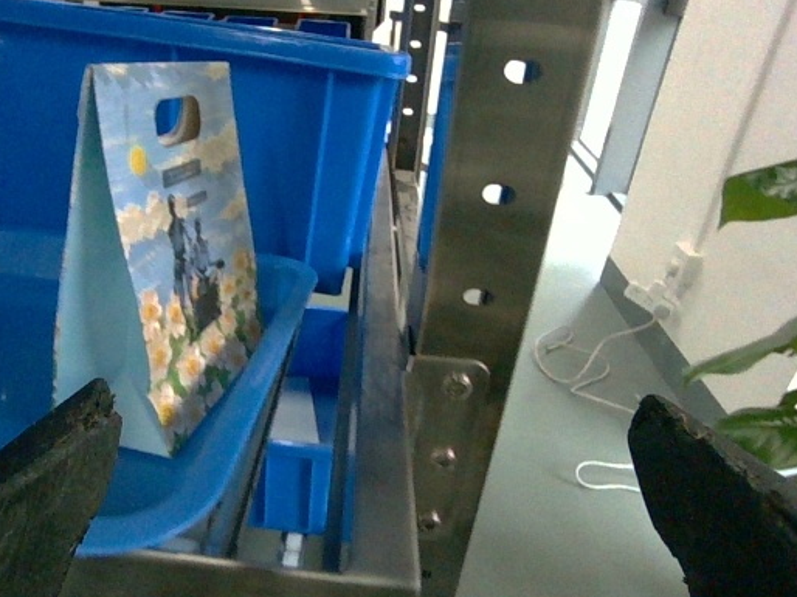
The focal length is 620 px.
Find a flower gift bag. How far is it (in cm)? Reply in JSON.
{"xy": [158, 318], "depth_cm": 24.8}
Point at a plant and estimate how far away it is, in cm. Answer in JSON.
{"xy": [762, 194], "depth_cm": 82.5}
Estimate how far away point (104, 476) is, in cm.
9.5
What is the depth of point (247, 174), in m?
0.40
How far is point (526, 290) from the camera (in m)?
0.27
